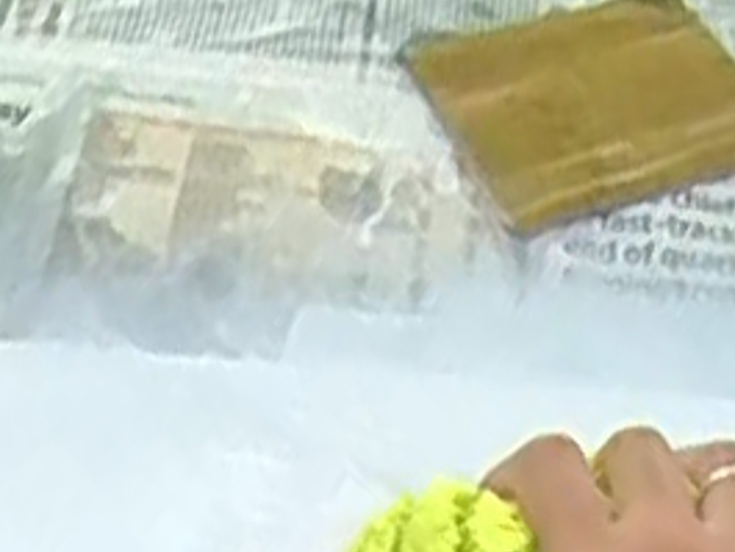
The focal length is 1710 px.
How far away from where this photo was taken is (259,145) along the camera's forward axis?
0.678m

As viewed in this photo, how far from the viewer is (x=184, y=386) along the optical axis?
0.592 m

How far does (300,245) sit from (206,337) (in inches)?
2.26

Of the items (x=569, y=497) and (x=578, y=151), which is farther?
(x=578, y=151)

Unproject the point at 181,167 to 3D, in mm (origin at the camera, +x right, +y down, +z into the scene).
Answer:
(-72, -42, 669)

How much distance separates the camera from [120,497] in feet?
1.800

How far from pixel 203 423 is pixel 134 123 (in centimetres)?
15.5

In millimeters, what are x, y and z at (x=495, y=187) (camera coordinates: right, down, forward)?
(50, -35, 676)

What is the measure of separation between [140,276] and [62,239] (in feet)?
0.112

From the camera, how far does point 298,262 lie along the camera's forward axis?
0.647 meters

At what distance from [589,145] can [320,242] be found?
0.124m

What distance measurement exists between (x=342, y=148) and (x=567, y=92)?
10.2cm

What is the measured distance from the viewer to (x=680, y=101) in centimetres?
71.4

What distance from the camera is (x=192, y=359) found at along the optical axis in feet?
1.981

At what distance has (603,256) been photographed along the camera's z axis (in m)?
0.663

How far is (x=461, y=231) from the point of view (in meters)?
0.660

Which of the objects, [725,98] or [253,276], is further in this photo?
[725,98]

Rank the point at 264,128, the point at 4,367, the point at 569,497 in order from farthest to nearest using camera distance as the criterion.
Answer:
the point at 264,128 > the point at 4,367 > the point at 569,497

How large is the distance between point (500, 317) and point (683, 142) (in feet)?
0.397

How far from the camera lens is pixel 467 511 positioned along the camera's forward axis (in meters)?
0.438

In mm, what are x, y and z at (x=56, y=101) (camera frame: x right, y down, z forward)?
(-123, -69, 685)

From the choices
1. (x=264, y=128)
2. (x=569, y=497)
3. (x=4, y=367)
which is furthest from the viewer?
(x=264, y=128)

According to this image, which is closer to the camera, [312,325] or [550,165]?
[312,325]
